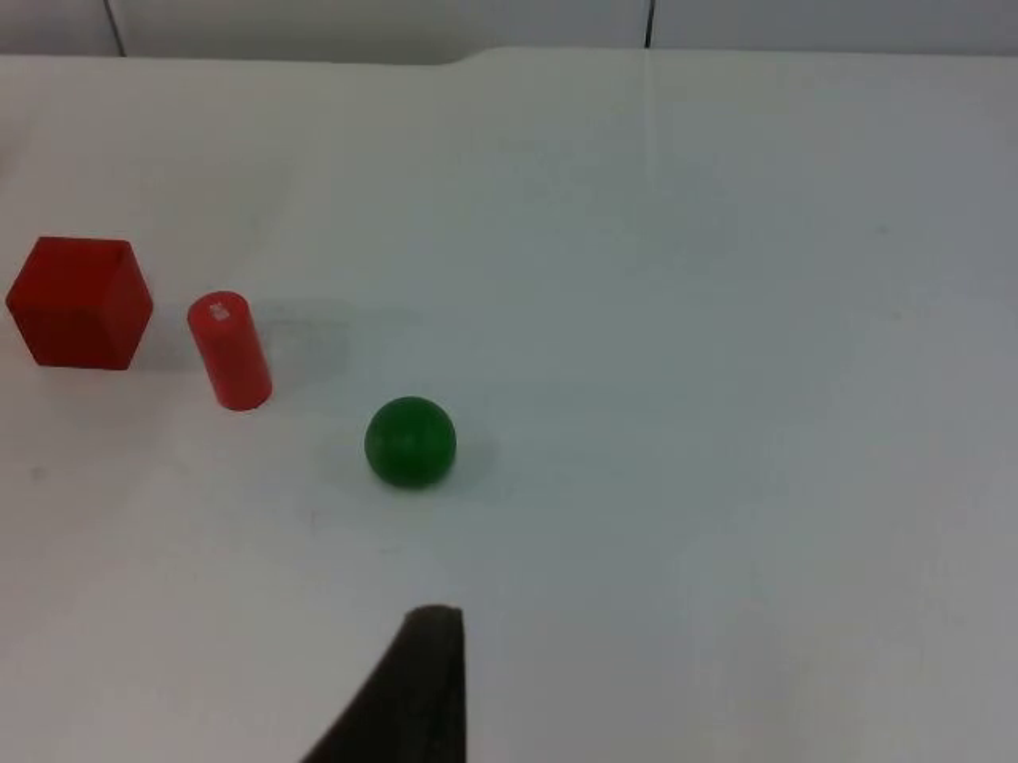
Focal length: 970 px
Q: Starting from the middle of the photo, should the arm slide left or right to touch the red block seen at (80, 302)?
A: left
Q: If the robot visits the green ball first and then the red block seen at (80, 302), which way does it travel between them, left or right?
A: left
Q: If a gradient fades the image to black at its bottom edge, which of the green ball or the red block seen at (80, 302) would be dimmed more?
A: the green ball
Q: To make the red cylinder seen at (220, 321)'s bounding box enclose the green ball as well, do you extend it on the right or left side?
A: right
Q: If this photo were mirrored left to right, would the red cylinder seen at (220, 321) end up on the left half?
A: no
